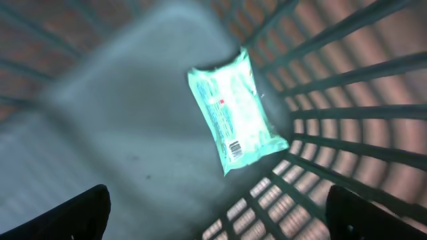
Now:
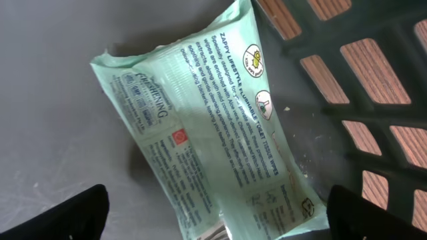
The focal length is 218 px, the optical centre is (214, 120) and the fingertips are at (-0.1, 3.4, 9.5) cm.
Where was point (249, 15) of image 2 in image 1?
[247, 59]
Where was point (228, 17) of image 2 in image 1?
[240, 59]
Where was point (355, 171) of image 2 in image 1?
[291, 121]
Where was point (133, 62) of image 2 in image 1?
[206, 72]
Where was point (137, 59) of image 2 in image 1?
[207, 71]
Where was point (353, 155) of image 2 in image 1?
[290, 114]
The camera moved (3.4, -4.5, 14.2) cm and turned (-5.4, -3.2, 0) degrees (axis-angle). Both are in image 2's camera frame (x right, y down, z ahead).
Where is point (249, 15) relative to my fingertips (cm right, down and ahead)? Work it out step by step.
Match in image 1: (247, 59)
Lens distortion: small, but the parallax is too slight for a reliable depth
Depth by eye ≈ 9.0 cm
Right of the camera = (x − centre x) × depth ÷ focal length = (249 − 214) × 9.0 ÷ 218 = 1.4 cm
Down from the camera = (y − centre y) × depth ÷ focal length = (15 − 120) × 9.0 ÷ 218 = -4.3 cm
Offset = (right, down, depth) − fingertips = (1.4, -4.3, 9.0) − (-0.1, 3.4, 9.5) = (1.5, -7.7, -0.5) cm
Between the fingers? no
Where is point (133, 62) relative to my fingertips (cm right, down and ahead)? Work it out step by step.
Match in image 1: (206, 72)
Lens distortion: small
Without the rotation = (206, 72) rotated by (5.4, 3.2, 0) degrees = (218, 50)
Shift in x = 218 − 133 = 85 px
Pixels from centre = 218 − 214 = 4 px
Depth = (focal length × move right − pixels from centre × move ahead) ÷ shift = (218 × 3.4 − 4 × 14.2) ÷ 85 = (741.2 − 56.8) ÷ 85 = 684.4 ÷ 85 = 8.1 cm
Right of the camera = (x − centre x) × depth ÷ focal length = (133 − 214) × 8.1 ÷ 218 = -3.0 cm
Down from the camera = (y − centre y) × depth ÷ focal length = (62 − 120) × 8.1 ÷ 218 = -2.2 cm
Offset = (right, down, depth) − fingertips = (-3.0, -2.2, 8.1) − (-0.1, 3.4, 9.5) = (-2.9, -5.6, -1.4) cm
Between the fingers? no
